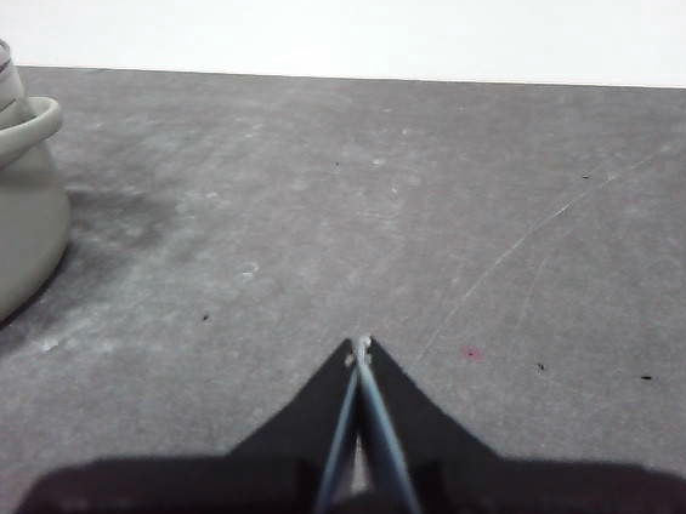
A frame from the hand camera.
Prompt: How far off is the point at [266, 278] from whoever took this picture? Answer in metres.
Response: 0.371 m, roughly.

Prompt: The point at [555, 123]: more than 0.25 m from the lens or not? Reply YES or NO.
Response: YES

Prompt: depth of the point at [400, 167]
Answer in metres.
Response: Maybe 0.513 m.

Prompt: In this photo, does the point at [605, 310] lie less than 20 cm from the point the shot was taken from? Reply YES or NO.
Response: NO

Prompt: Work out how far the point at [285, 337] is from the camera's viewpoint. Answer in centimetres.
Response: Roughly 32.1 cm from the viewpoint.

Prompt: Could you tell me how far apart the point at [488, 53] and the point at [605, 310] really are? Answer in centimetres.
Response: 48.8 cm

